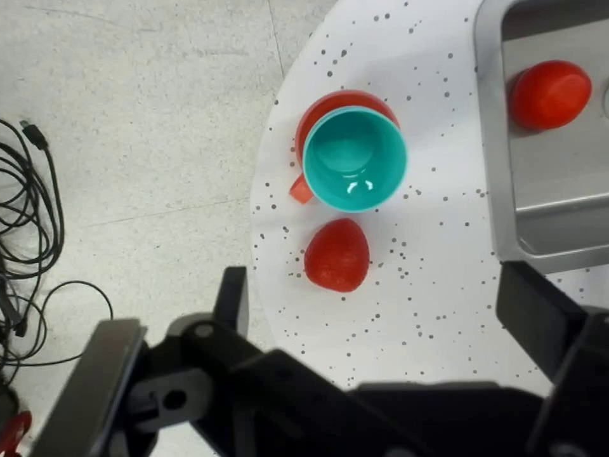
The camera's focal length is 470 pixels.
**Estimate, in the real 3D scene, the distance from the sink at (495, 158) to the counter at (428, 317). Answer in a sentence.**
The straight-line distance between the sink at (495, 158) and the counter at (428, 317) is 0.118 meters.

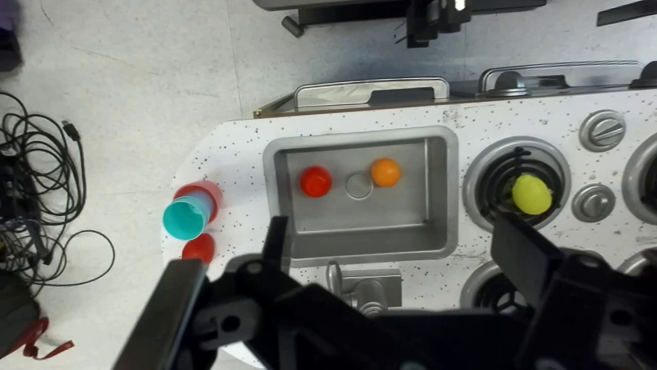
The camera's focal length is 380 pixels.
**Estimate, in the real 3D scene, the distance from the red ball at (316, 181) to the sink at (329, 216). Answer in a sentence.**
The straight-line distance between the red ball at (316, 181) and the sink at (329, 216) is 0.071 meters.

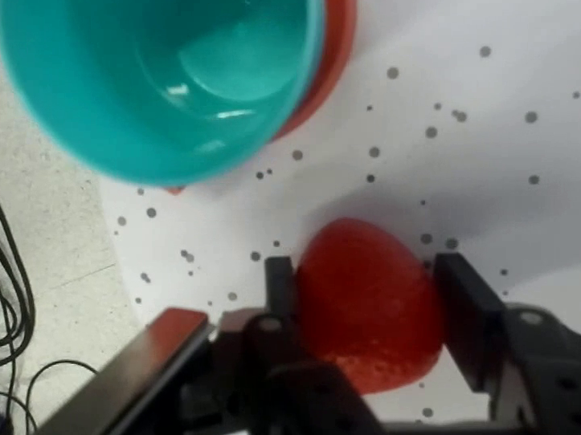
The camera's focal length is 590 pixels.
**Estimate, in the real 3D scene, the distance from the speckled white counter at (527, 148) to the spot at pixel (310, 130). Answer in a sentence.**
The straight-line distance between the speckled white counter at (527, 148) and the spot at pixel (310, 130) is 0.059 meters.

